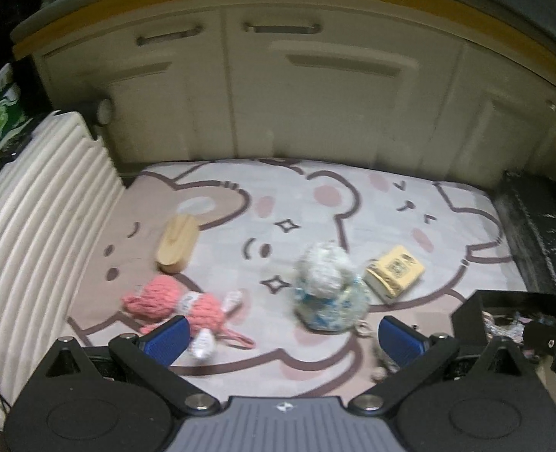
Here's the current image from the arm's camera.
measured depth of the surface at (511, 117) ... 0.366m.
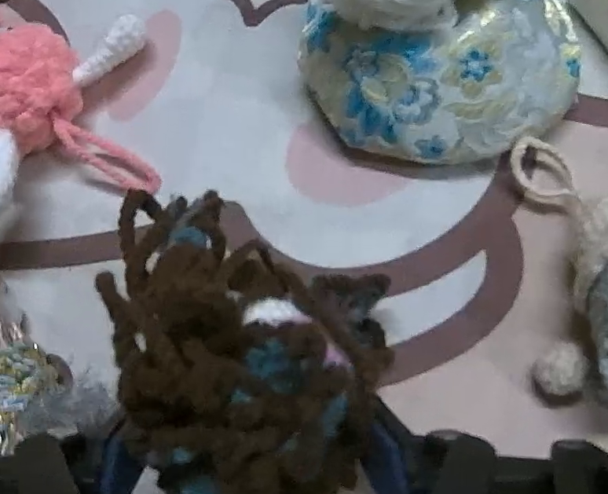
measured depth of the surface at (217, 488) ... 0.106m.
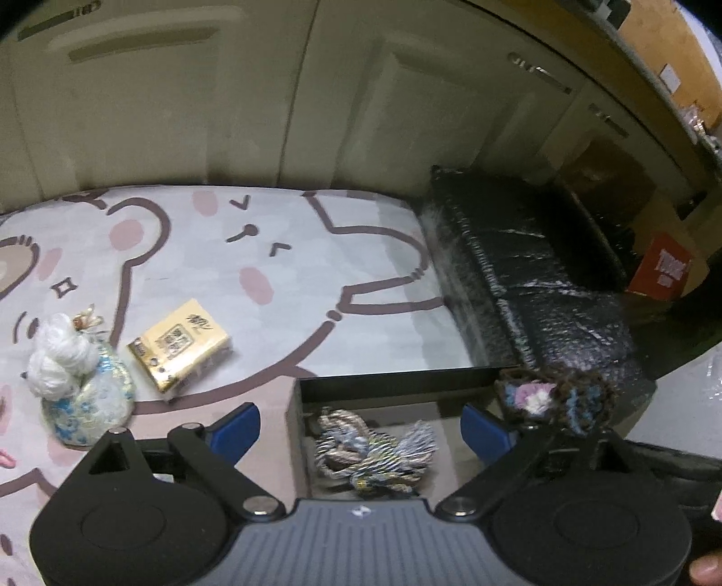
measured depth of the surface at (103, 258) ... 0.279m.
